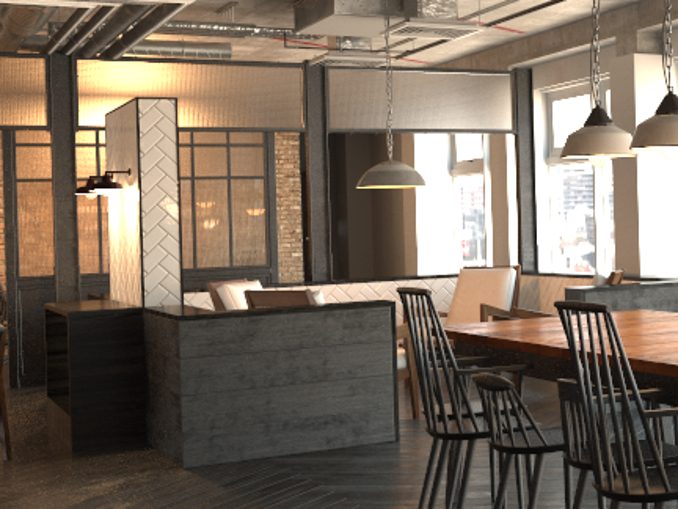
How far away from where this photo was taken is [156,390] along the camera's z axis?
27.9ft

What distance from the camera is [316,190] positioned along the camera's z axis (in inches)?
484

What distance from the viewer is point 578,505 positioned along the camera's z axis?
4.57 metres

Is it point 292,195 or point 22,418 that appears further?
point 292,195

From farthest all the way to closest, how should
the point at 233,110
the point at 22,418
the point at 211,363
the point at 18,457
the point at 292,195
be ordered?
1. the point at 292,195
2. the point at 233,110
3. the point at 22,418
4. the point at 18,457
5. the point at 211,363

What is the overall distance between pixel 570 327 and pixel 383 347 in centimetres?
415

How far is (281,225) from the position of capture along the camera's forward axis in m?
17.1

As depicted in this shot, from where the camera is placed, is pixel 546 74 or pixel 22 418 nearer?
pixel 22 418

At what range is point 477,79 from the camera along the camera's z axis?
1270 cm

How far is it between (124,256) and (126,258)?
0.06m

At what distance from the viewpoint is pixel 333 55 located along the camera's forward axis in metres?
11.9

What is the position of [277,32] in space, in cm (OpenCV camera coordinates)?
(-47, -183, 1148)

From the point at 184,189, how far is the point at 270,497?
665 centimetres

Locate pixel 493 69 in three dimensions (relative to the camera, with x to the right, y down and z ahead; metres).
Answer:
(1.41, -1.76, 12.70)

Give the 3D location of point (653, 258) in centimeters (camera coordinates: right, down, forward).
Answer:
(258, 5, 1101)

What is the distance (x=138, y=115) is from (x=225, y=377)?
6.36 ft

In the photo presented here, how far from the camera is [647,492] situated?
3.77 m

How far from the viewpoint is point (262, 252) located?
43.5ft

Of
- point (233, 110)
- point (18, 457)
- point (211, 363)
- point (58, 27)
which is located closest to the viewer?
point (211, 363)

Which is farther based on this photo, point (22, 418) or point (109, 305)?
point (22, 418)

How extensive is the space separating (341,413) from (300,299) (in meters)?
0.84

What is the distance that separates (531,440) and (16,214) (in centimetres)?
854

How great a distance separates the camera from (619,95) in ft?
36.8
